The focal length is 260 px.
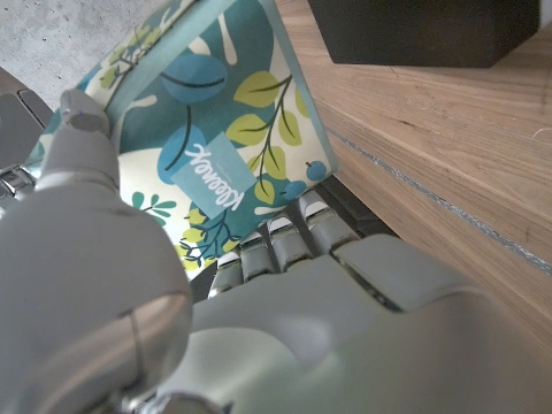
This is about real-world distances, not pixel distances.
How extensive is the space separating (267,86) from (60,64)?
0.920 metres

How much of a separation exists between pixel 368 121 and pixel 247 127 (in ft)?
1.389

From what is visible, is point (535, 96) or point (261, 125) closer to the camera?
point (261, 125)

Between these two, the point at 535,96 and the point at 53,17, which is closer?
the point at 535,96

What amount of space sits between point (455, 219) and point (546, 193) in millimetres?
159

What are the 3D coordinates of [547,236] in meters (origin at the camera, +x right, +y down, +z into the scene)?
(0.263, 0.027, 0.276)

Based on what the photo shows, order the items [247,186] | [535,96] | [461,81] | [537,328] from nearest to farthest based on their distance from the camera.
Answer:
[247,186], [535,96], [461,81], [537,328]

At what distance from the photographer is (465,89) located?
26.2cm

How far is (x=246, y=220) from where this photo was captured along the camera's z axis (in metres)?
0.124

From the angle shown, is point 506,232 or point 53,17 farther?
point 53,17

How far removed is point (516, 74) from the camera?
0.701 ft

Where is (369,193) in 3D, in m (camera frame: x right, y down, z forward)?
(0.243, -0.031, 0.705)

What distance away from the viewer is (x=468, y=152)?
30.5cm

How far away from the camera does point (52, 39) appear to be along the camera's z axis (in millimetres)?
670

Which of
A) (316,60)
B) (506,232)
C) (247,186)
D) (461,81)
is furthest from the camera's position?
(316,60)

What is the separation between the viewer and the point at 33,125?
0.753 ft

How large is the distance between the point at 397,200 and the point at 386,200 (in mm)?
52

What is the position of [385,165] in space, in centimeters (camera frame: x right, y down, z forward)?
(20.6, -7.3, 51.4)

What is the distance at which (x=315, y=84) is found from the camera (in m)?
0.603

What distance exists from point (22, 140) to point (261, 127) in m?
0.255

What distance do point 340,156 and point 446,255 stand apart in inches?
13.63

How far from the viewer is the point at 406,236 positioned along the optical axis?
25.38 inches

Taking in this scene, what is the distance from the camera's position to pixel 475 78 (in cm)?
24.7
